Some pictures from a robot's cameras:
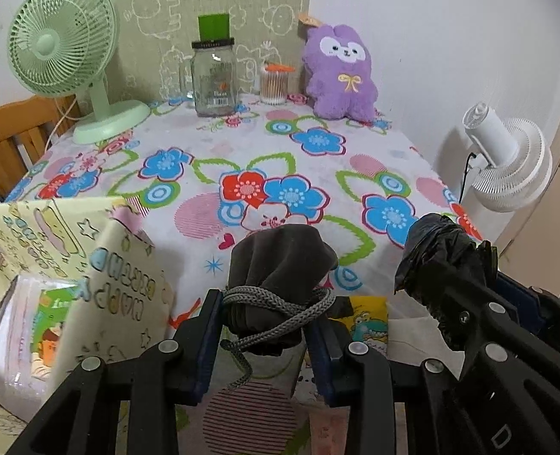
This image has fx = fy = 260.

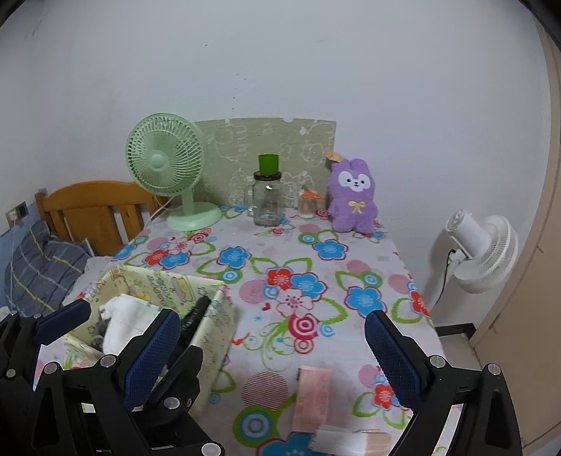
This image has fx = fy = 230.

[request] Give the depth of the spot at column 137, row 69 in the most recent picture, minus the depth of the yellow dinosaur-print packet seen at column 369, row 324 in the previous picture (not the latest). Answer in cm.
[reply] 39.9 centimetres
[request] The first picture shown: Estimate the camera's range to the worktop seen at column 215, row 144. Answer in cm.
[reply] about 35.1 centimetres
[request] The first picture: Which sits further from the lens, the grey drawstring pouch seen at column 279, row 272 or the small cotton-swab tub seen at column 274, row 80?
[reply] the small cotton-swab tub
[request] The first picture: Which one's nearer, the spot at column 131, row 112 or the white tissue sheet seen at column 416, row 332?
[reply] the white tissue sheet seen at column 416, row 332
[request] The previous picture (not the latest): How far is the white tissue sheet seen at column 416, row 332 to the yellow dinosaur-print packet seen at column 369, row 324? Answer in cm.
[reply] about 4.7 centimetres
